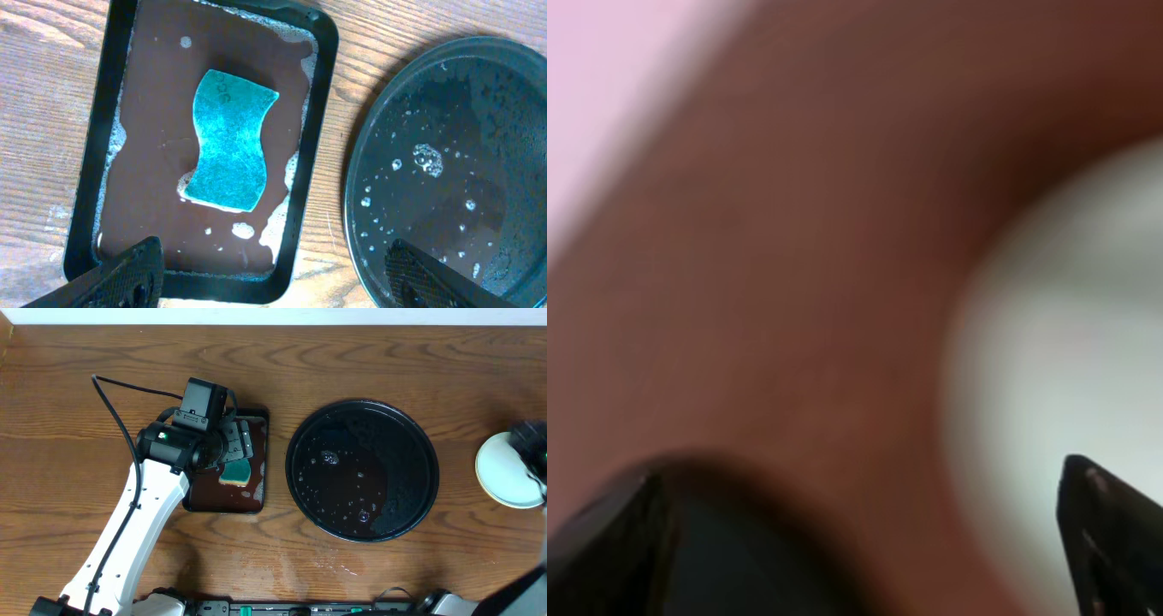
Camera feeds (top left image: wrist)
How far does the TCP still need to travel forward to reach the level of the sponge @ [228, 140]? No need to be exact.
About 0.16 meters.

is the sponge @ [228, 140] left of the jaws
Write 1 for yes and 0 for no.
1

